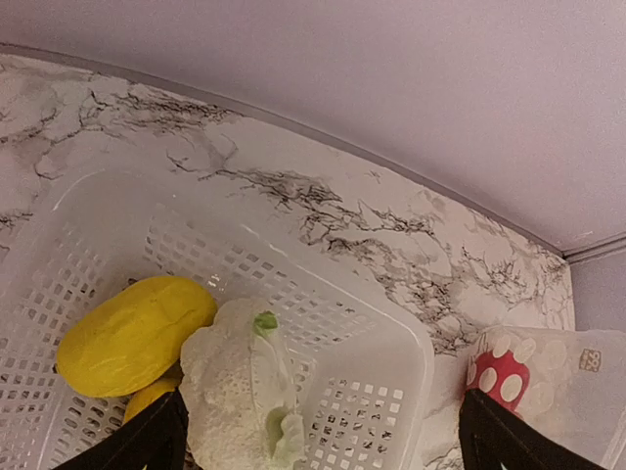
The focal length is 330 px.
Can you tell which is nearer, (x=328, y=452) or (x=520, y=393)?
(x=328, y=452)

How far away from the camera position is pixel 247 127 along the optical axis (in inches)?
12.79

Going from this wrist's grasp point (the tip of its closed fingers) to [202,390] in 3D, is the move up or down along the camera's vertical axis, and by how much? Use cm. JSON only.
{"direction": "down", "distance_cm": 2.6}

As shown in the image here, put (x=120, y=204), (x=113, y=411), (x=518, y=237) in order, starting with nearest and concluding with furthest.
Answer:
(x=120, y=204)
(x=113, y=411)
(x=518, y=237)

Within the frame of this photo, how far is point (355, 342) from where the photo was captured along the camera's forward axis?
24.3cm

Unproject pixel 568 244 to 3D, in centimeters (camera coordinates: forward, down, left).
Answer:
(63.0, 0.6, -59.3)

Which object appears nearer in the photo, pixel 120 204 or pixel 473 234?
pixel 120 204

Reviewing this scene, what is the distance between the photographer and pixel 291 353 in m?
0.276

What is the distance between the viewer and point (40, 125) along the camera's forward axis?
0.218 meters

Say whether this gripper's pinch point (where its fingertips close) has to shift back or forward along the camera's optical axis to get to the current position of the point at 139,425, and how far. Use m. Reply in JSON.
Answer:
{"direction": "back", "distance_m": 0.024}

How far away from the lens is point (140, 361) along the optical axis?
0.579ft

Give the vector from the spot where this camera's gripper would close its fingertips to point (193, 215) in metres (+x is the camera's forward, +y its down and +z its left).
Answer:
(0.079, -0.067, 0.070)

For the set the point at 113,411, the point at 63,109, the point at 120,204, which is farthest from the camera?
the point at 63,109

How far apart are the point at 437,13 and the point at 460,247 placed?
308 mm

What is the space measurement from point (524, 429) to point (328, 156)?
13.28 inches

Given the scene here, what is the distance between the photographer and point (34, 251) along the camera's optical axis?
124mm

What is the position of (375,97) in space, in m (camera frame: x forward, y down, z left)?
(0.332, -0.156, -0.061)

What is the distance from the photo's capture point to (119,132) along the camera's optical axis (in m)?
0.257

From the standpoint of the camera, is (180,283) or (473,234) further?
(473,234)

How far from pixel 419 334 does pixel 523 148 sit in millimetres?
316

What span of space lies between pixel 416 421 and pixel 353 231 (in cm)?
20.6

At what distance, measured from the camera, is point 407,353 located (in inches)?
8.73

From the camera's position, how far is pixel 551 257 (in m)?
0.599

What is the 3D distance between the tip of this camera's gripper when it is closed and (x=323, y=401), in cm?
18.6

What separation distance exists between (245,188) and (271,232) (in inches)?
5.24

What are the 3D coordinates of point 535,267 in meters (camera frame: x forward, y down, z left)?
(0.545, 0.051, -0.419)

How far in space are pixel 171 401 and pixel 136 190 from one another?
121mm
